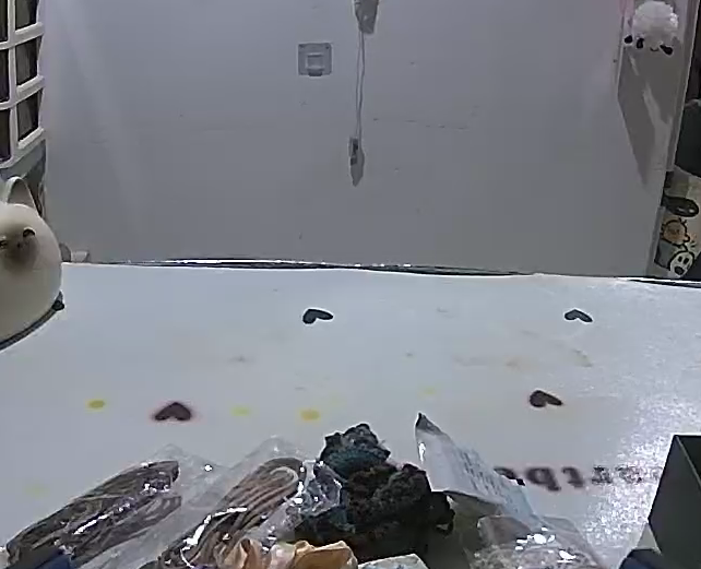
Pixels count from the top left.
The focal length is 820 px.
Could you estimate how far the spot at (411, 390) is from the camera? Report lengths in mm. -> 636 mm
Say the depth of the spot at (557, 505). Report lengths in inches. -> 20.2 in
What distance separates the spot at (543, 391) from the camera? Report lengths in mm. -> 647 mm
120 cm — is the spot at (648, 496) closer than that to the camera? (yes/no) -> Yes
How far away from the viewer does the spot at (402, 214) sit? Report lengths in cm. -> 145.1 cm
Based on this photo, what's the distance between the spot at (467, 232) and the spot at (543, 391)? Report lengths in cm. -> 84.2 cm
